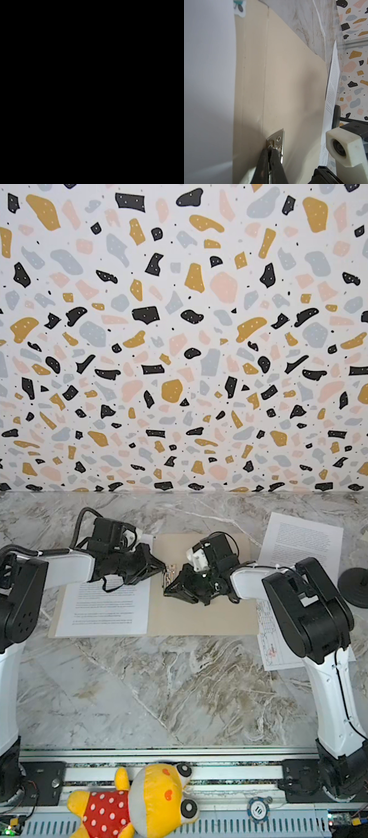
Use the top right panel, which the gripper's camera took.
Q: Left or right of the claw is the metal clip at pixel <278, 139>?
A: right
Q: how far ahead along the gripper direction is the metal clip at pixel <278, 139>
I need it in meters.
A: 0.02
